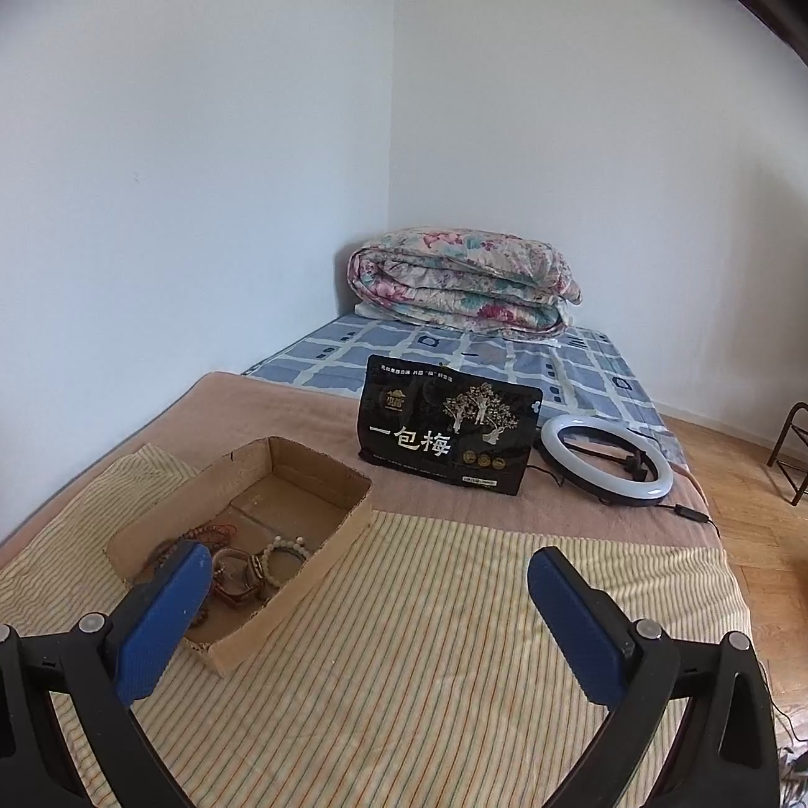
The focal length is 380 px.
### Should I tell someone to clear more table space for the cloth at x=513, y=287 than for the black snack bag at x=447, y=424?
a: no b: yes
b

### If a report wrongly lists one of the cloth at x=513, y=287 or the black snack bag at x=447, y=424 as the larger, which one does it list?
a: the black snack bag b: the cloth
a

